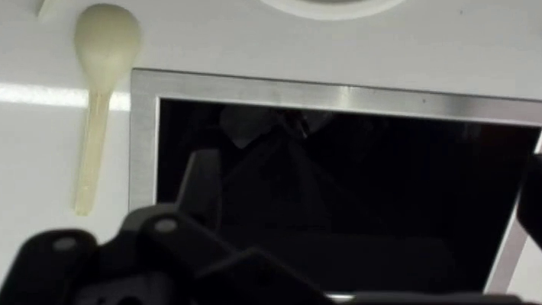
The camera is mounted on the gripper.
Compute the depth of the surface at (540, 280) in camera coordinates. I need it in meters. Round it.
Looking through the camera, the surface at (540, 280) is about 0.44 m away.
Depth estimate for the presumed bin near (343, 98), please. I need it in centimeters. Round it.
From the viewpoint of this photo, the presumed bin near (343, 98) is 35 cm away.
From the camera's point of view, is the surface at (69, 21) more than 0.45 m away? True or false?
false
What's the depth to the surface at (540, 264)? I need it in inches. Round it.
Looking through the camera, the surface at (540, 264) is about 17 in away.
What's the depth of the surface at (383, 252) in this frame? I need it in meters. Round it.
The camera is separated from the surface at (383, 252) by 0.43 m.
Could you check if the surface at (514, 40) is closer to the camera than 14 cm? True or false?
false
